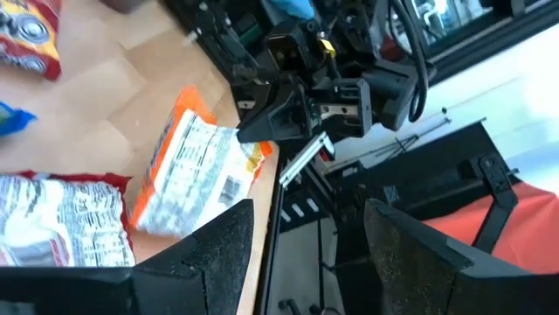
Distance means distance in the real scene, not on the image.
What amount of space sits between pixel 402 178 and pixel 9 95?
3137 mm

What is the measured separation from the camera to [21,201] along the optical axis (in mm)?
182

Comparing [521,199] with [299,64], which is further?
[521,199]

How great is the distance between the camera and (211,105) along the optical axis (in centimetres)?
49.6

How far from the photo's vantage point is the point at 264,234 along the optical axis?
1.536ft

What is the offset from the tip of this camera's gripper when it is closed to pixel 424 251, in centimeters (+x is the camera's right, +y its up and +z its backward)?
(2.4, -0.3, 4.2)

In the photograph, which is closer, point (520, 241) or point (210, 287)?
point (210, 287)

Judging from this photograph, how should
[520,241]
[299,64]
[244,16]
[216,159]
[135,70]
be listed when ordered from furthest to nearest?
[520,241] → [244,16] → [135,70] → [299,64] → [216,159]

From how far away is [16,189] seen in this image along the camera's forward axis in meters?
0.182

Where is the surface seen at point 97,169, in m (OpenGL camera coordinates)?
(-0.177, -0.008, -0.268)

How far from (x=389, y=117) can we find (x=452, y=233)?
2293mm

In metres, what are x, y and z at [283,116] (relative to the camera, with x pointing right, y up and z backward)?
(0.001, 0.046, -0.298)

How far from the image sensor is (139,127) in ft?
1.095

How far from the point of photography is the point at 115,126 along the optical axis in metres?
0.305

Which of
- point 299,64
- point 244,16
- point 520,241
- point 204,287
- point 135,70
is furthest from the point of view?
point 520,241

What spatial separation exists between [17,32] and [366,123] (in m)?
0.305

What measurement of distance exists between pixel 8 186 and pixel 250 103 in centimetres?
23.6

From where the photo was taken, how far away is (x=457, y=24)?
10.825 feet

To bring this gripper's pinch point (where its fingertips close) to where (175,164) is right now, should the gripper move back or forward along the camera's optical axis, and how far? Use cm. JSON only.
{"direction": "forward", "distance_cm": 13.0}

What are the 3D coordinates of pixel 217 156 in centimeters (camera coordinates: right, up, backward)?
(-5.7, 0.4, -25.2)

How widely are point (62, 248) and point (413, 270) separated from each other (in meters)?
0.217

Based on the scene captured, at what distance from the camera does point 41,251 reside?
0.585 feet

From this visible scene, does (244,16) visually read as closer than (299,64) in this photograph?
No

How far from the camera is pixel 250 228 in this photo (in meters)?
0.096

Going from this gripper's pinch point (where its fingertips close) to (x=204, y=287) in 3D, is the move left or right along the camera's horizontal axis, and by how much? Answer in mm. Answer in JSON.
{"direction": "left", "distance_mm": 26}

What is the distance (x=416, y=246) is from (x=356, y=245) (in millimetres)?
3034

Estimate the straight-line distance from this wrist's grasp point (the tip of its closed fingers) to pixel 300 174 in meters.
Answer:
0.606
